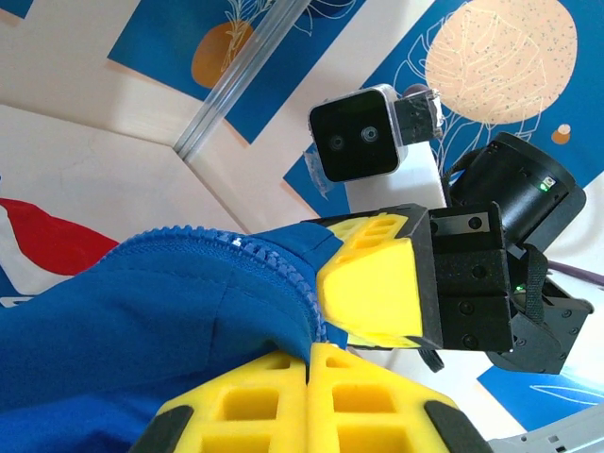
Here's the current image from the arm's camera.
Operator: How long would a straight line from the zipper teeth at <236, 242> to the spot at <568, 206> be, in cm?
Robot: 23.4 cm
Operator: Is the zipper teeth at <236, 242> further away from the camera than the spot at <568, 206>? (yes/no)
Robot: no
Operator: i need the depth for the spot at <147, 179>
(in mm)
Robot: 662 mm
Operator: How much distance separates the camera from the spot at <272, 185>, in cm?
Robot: 82.2 cm
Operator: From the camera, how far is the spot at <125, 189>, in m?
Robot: 0.590 m
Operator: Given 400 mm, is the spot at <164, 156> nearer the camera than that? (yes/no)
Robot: no
